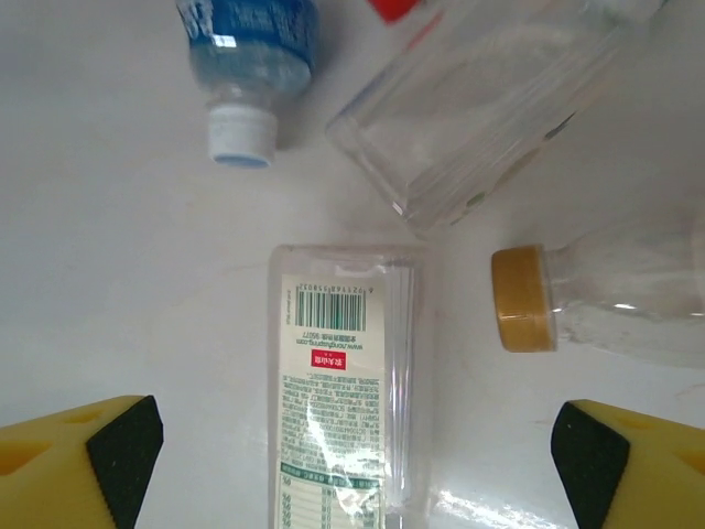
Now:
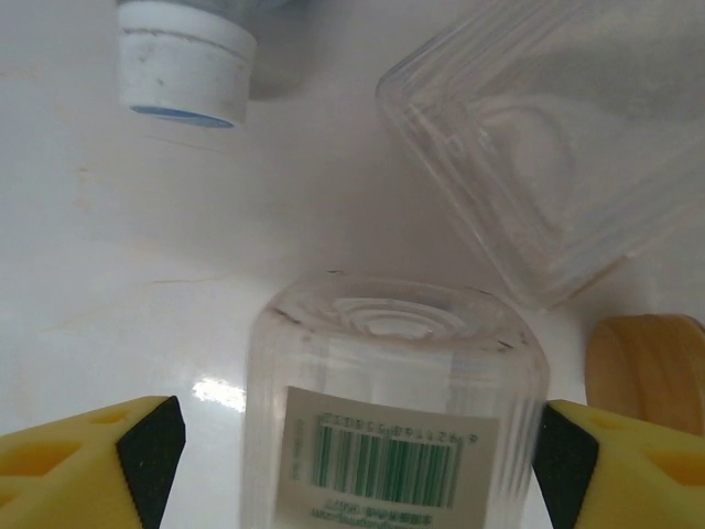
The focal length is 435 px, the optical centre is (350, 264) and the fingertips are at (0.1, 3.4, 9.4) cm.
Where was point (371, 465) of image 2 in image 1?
[322, 309]
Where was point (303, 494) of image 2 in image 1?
[292, 331]
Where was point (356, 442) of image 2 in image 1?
[314, 297]
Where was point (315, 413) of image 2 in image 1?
[295, 285]
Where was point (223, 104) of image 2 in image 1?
[259, 151]
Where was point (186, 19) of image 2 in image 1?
[240, 112]
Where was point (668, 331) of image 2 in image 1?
[519, 252]
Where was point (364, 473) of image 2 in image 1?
[319, 314]
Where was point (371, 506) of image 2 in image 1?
[325, 333]
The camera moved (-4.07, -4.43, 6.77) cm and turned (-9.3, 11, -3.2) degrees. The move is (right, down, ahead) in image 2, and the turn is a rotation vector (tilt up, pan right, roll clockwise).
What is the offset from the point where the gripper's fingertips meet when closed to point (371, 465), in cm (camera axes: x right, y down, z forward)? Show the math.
Match in image 1: (322, 309)
Lens distortion: small
With the camera's turn undone = (322, 309) rotated by (9.3, -11, 3.2) degrees = (236, 234)
Shift in y = 234 - 465 = -231 px
Pixels from centre = 234 - 264 = -30 px
Depth = (focal length × move down - pixels from centre × move ahead) / shift = (435 × (-4.43) - (-30) × 6.77) / (-231) = (-1927.05 - (-203.1)) / (-231) = -1723.95 / (-231) = 7.5 cm
Right of the camera = (x - centre x) × depth / focal length = (371 - 350) × 7.5 / 435 = 0.4 cm
Down from the camera = (y - centre y) × depth / focal length = (465 - 264) × 7.5 / 435 = 3.5 cm
Offset = (right, down, depth) - fingertips = (0.4, 3.5, 7.5) - (0.1, 3.4, 9.4) = (0.3, 0.1, -1.9) cm
Is that point where the fingertips would close? yes
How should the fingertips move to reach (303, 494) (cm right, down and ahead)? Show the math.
Match in image 1: (292, 331)
Lens distortion: small
With the camera's turn undone = (292, 331) rotated by (9.3, -11, 3.2) degrees = (203, 255)
Shift in y = 255 - 494 = -239 px
Pixels from centre = 255 - 264 = -9 px
Depth = (focal length × move down - pixels from centre × move ahead) / shift = (435 × (-4.43) - (-9) × 6.77) / (-239) = (-1927.05 - (-60.93)) / (-239) = -1866.12 / (-239) = 7.8 cm
Right of the camera = (x - centre x) × depth / focal length = (303 - 350) × 7.8 / 435 = -0.8 cm
Down from the camera = (y - centre y) × depth / focal length = (494 - 264) × 7.8 / 435 = 4.1 cm
Offset = (right, down, depth) - fingertips = (-0.8, 4.1, 7.8) - (0.1, 3.4, 9.4) = (-0.9, 0.7, -1.6) cm
Is that point where the fingertips would close? yes
